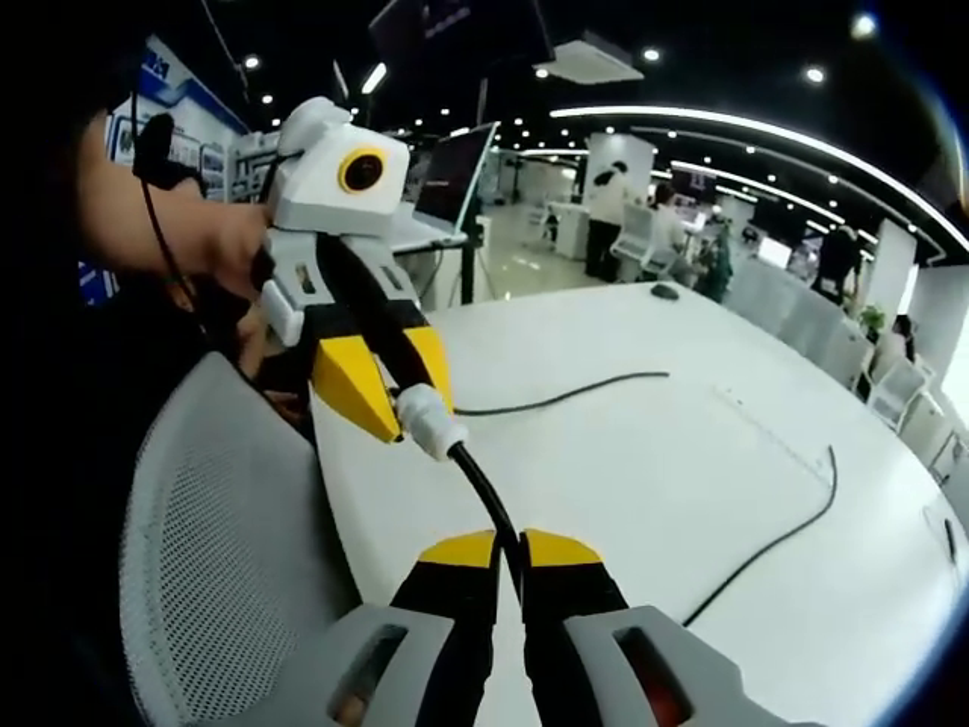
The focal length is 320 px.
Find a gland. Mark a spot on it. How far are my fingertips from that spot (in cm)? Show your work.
Where the fingertips would meet: pixel (507, 522), depth ≈ 12.5 cm
Gland: pixel (432, 423), depth ≈ 11.7 cm
Ahead = object depth - fingertip depth = 11.7 - 12.5 = -0.8 cm
Right of the fingertips ≈ -2.9 cm
Down from the fingertips ≈ -4.4 cm
Distance = sqrt(ahead^2 + right^2 + down^2) = sqrt((-0.8)^2 + (-2.9)^2 + (-4.4)^2) = 5.3 cm
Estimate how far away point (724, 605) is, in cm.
18.1
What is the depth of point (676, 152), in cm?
396.0
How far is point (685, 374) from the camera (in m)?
0.510
